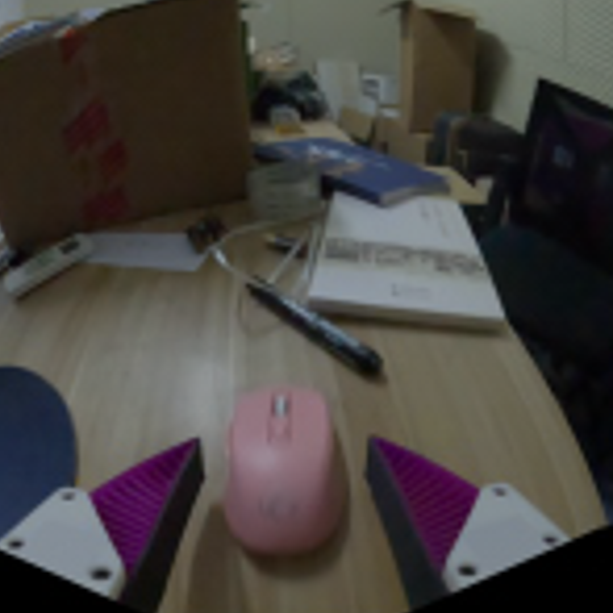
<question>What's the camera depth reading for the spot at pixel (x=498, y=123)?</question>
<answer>148.0 centimeters</answer>
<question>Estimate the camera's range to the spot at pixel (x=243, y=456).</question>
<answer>17.8 centimeters</answer>
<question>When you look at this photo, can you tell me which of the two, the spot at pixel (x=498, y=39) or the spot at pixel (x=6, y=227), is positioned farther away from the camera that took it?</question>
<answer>the spot at pixel (x=498, y=39)</answer>
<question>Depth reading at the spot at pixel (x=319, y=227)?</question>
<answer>42.8 centimeters</answer>
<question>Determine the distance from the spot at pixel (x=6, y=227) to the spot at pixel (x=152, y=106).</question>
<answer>29.8 centimeters</answer>
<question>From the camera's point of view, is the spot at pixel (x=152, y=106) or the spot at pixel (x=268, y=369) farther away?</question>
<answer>the spot at pixel (x=152, y=106)</answer>
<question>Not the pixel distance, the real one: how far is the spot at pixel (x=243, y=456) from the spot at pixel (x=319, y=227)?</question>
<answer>30.8 centimeters</answer>
